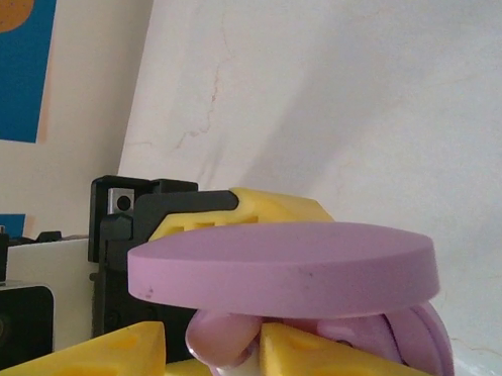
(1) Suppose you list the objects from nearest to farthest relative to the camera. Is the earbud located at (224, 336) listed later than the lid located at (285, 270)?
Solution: yes
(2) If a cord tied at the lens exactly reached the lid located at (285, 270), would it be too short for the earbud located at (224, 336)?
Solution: yes
